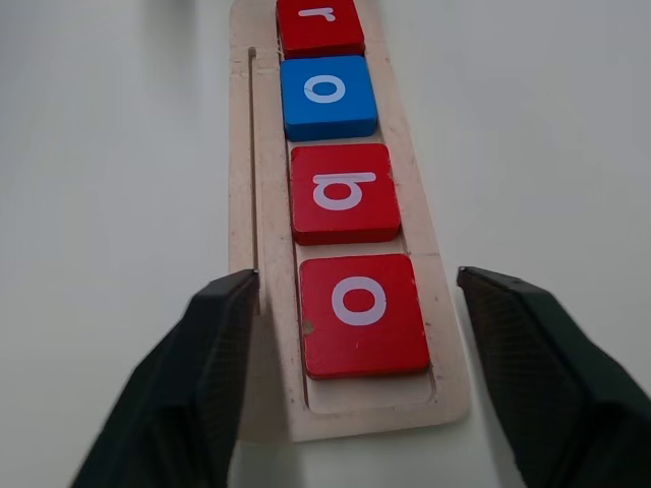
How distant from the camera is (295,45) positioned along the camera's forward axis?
5.84 inches

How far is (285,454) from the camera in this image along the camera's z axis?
0.095 m

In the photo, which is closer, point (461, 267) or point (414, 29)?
point (461, 267)

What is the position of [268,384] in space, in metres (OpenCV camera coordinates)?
(-0.013, 0.035, 0.099)

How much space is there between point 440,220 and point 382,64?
0.067 metres

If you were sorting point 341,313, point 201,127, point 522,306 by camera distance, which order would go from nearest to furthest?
point 522,306 → point 341,313 → point 201,127

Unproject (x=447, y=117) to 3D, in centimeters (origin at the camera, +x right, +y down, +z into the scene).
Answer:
(4.7, -4.7, 15.0)

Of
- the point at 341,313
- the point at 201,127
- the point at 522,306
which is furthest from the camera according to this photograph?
the point at 201,127

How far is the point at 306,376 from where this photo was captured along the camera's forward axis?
99 millimetres

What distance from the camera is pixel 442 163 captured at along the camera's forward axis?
0.462 ft

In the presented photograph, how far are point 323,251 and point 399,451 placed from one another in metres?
0.055

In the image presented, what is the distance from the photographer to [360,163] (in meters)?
0.124

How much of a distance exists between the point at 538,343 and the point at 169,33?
0.582 ft

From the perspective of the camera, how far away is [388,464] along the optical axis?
0.096 meters

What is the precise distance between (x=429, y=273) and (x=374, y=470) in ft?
0.171

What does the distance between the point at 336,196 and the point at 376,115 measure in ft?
0.125

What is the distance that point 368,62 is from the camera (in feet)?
0.506

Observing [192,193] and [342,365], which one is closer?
[342,365]

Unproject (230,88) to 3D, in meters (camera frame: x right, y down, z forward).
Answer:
(-0.033, -0.058, 0.149)

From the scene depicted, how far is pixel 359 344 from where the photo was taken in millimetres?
98

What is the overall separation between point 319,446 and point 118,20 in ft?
0.608

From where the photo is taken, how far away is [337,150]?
0.416ft

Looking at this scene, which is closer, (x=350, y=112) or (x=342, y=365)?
(x=342, y=365)
